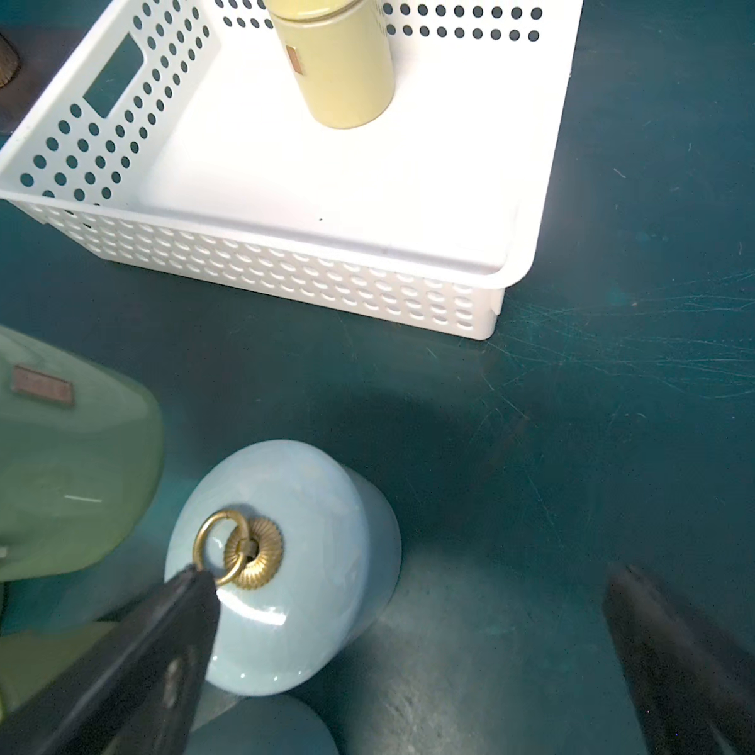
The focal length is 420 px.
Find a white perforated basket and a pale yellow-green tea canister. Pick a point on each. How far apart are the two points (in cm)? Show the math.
White perforated basket: at (384, 218), depth ~ 31.9 cm
Pale yellow-green tea canister: at (329, 33), depth ~ 28.4 cm
Offset in the image plane ~ 11.1 cm
Depth offset = 31.9 - 28.4 = 3.5 cm
Straight-line distance = sqrt(offset in the image plane**2 + depth offset**2) = sqrt(11.1**2 + 3.5**2) = 11.6 cm
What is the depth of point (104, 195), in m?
0.337
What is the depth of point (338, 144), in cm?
35.1
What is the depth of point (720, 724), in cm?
6.6
